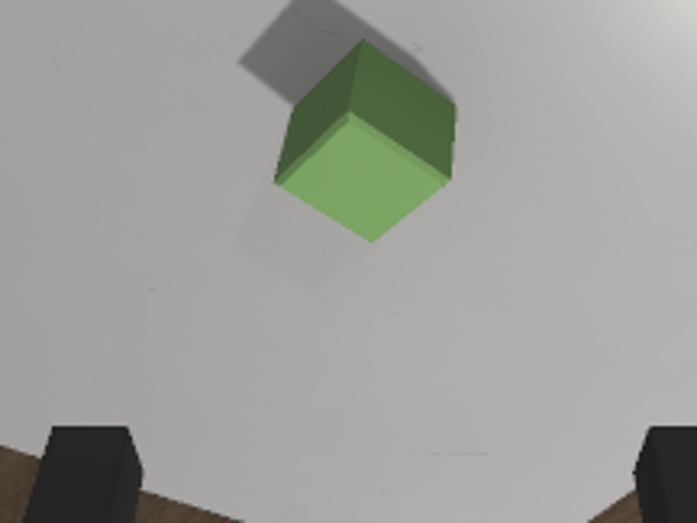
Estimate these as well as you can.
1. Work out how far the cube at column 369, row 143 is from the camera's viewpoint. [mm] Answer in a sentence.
From the viewpoint of this photo, the cube at column 369, row 143 is 209 mm away.
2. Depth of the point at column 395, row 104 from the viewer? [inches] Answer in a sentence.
The point at column 395, row 104 is at a depth of 8.5 in.
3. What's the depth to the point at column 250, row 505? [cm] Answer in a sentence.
From the lens, the point at column 250, row 505 is about 39.2 cm away.
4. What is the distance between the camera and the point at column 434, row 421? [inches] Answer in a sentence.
The distance between the lens and the point at column 434, row 421 is 13.1 in.
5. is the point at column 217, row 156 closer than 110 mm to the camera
No.
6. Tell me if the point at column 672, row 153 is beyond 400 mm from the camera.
No.
